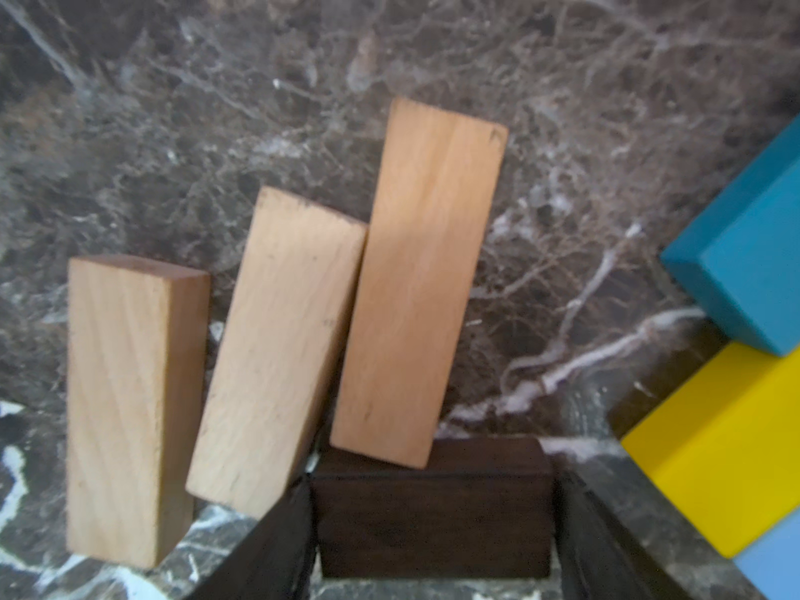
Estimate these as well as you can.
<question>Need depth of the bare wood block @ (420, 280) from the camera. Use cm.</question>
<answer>Around 7.4 cm.</answer>
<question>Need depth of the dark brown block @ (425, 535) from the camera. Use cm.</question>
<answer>Around 8.3 cm.</answer>
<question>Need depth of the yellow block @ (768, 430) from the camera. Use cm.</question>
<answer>Around 7.6 cm.</answer>
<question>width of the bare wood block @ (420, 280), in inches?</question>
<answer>Around 1.0 in.</answer>
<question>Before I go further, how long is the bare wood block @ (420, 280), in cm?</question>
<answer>Around 7.4 cm.</answer>
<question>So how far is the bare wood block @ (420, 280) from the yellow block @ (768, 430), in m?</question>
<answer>Around 0.085 m.</answer>
